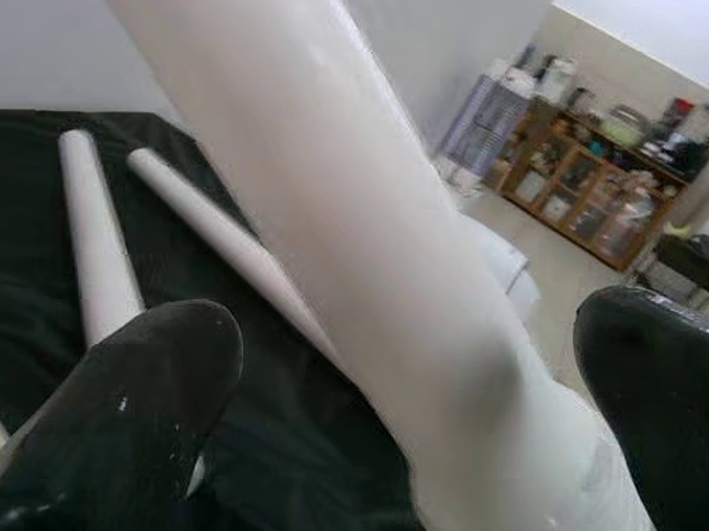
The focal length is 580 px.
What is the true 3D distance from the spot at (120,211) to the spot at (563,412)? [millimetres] 488
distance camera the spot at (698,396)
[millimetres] 71
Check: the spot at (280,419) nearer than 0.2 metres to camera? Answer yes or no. No
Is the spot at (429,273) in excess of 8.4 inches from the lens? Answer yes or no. No
